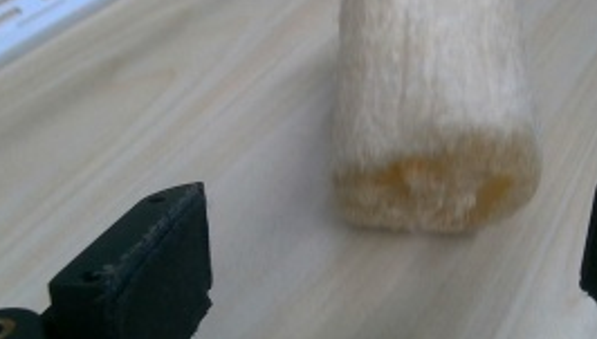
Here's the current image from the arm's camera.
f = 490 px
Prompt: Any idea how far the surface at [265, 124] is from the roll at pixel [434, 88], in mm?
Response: Approx. 82 mm.

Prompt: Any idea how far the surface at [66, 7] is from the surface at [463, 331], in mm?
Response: Approx. 200 mm.

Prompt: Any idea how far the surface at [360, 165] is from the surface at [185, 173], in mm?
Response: Approx. 77 mm.

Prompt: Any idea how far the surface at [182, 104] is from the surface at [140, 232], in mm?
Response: Approx. 120 mm.

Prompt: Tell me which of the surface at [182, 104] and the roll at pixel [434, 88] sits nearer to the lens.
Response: The roll at pixel [434, 88].

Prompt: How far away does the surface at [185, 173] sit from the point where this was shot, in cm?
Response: Approx. 17.5 cm.

